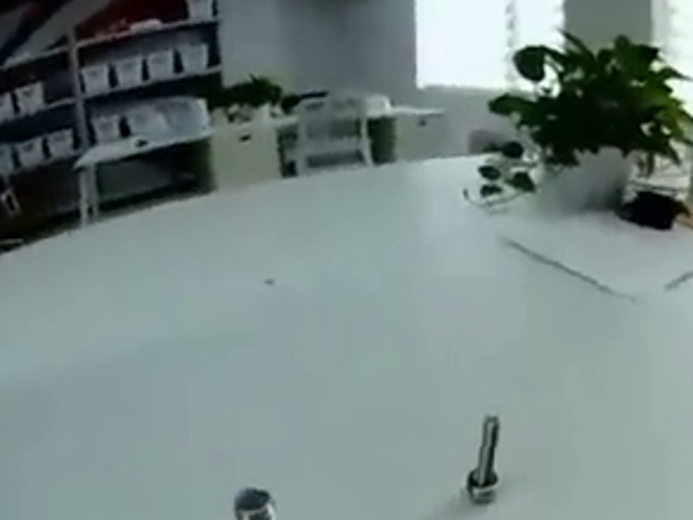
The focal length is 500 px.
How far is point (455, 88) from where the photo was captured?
3876mm

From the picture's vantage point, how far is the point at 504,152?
91.6cm

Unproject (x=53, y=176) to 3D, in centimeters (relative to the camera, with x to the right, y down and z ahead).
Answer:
(-277.3, -95.6, 419.7)

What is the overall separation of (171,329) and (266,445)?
23.0 cm

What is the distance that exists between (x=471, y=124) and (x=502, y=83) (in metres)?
0.427

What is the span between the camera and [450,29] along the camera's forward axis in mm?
3777

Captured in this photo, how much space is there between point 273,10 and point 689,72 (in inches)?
162.40

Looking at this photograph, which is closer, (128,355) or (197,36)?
(128,355)

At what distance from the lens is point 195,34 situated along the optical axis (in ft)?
15.279

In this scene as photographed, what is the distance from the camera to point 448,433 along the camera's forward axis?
1.102 ft

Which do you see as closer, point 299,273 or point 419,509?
point 419,509

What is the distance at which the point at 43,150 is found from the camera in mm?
4127

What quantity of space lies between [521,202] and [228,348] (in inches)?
26.36

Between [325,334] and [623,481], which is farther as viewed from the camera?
[325,334]

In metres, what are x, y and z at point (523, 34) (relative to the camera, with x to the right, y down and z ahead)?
(1.181, -1.648, 3.122)

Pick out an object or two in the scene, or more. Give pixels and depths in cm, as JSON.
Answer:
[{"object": "potted plant", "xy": [606, 100], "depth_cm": 80.7}, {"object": "paper sheet", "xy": [606, 254], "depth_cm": 66.7}, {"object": "white table", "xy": [176, 372], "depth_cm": 43.2}, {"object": "thin threaded stud", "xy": [488, 457], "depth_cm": 26.8}]

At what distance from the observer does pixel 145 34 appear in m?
4.456

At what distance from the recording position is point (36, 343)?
0.513 meters
